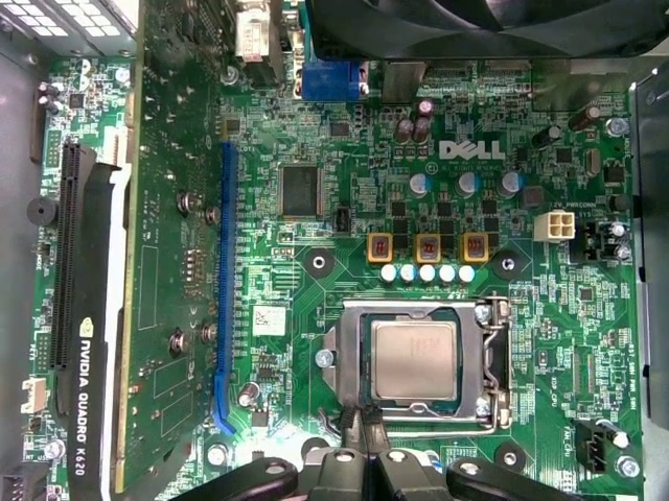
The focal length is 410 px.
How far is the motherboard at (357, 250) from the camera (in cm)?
16.3
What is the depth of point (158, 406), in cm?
11.0
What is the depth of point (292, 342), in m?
0.166
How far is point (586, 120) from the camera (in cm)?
15.8
